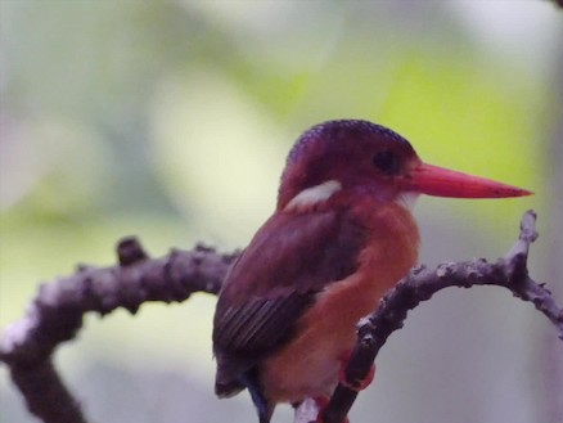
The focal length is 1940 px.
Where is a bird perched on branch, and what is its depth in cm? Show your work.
Location: (325, 261)
Opposite edges: (230, 395), (405, 140)
Size in pixels = sqrt((405 - 230)**2 + (395 - 140)**2) = 309 px
True size ~ 8.2 cm
Distance from the camera = focal length * true size / size in pixels = 1940 * 8.2 / 309 = 51.5 cm
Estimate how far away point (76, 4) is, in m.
0.662
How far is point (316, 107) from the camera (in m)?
0.611
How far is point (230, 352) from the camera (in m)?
0.497
